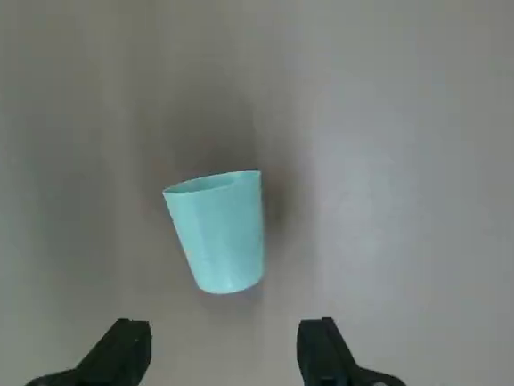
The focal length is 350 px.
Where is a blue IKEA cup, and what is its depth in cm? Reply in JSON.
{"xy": [215, 209], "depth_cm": 23.4}
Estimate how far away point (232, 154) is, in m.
0.29
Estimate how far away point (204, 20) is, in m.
0.28
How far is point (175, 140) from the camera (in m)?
0.30
